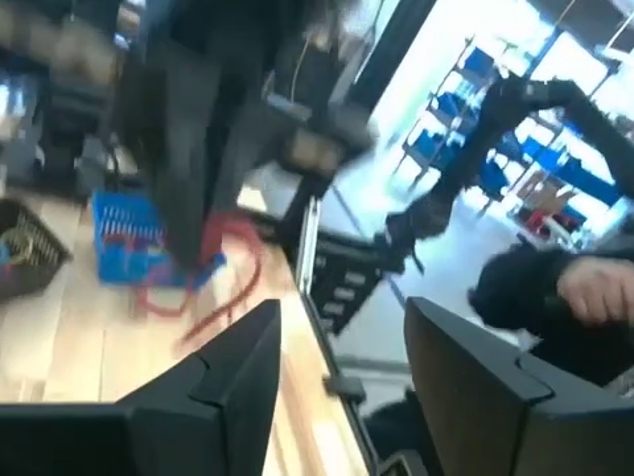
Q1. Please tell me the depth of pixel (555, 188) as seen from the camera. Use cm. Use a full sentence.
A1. The distance from the camera to pixel (555, 188) is 472.6 centimeters.

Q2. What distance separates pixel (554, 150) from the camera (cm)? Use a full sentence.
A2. The camera is separated from pixel (554, 150) by 469.1 centimeters.

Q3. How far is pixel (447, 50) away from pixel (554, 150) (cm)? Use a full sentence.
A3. Pixel (447, 50) and pixel (554, 150) are 161.2 centimeters apart.

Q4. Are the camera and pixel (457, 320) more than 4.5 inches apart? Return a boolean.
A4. False

